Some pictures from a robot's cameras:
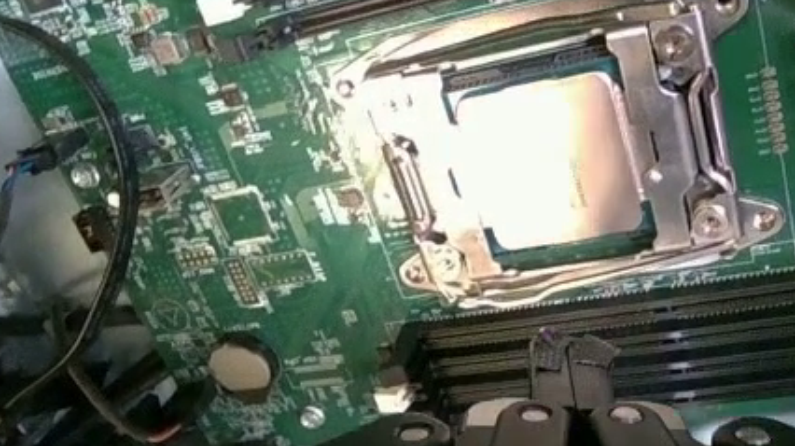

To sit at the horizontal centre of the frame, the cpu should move left.
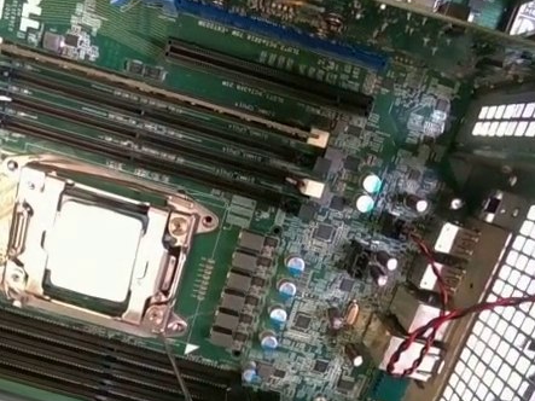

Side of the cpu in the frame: left.
